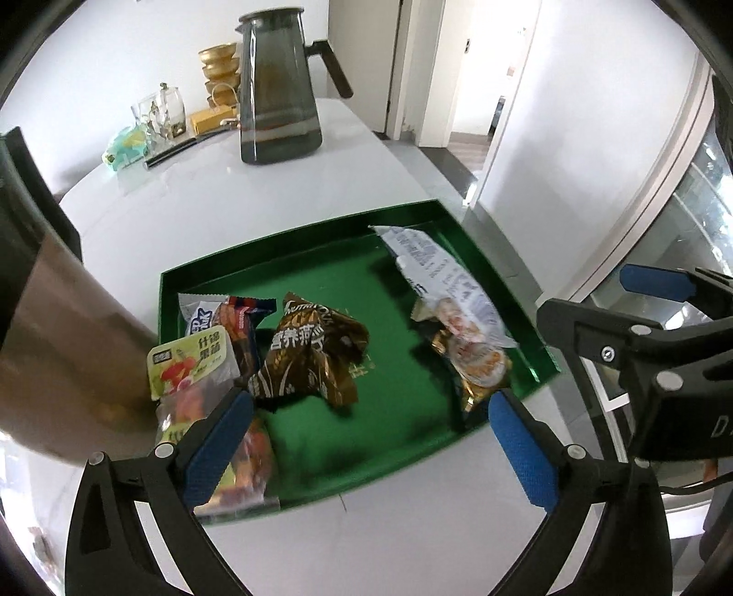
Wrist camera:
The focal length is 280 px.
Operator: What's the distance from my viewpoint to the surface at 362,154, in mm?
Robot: 390 mm, roughly.
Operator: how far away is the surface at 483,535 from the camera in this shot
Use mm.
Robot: 146 mm or so.
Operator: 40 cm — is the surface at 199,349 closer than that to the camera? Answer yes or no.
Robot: Yes.
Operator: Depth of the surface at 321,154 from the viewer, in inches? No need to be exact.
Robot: The depth is 15 in.
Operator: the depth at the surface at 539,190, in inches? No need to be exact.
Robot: The camera is 41 in from the surface at 539,190.
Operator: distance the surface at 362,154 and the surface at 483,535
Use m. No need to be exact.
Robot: About 0.49 m apart.
